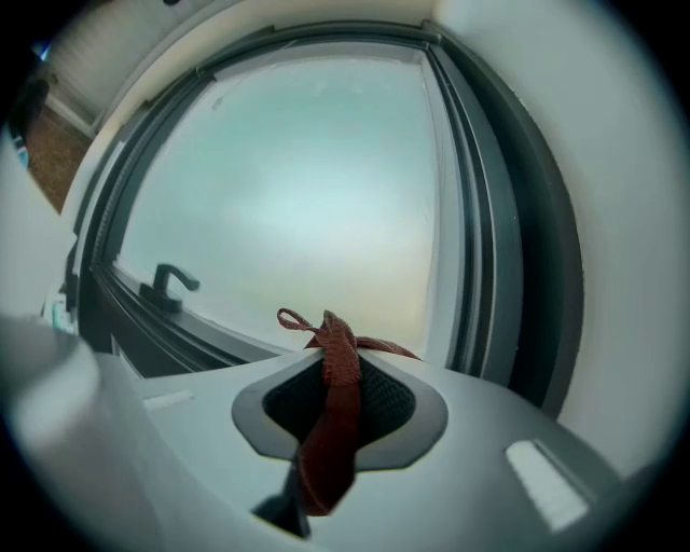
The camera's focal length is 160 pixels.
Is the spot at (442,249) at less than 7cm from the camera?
no
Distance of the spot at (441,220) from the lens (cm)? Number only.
17.2
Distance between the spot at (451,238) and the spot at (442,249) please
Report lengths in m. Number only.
0.017
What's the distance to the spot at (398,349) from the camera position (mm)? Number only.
103
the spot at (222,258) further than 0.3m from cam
no
